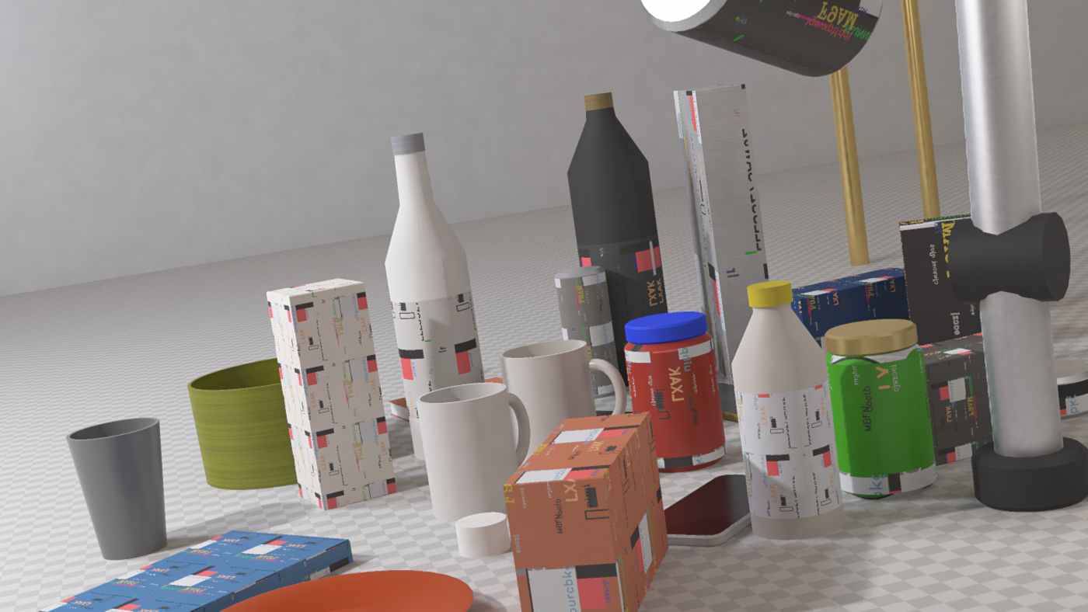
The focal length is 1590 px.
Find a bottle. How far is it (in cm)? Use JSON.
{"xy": [428, 289], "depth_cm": 145.4}
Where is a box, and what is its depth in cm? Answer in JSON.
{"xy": [332, 392], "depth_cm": 134.6}
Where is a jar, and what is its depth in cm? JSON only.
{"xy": [677, 388], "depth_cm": 129.3}
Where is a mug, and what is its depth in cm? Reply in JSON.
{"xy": [471, 446], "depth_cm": 124.6}
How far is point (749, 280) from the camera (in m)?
1.606
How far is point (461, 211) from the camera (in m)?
4.266
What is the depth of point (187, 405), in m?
1.973
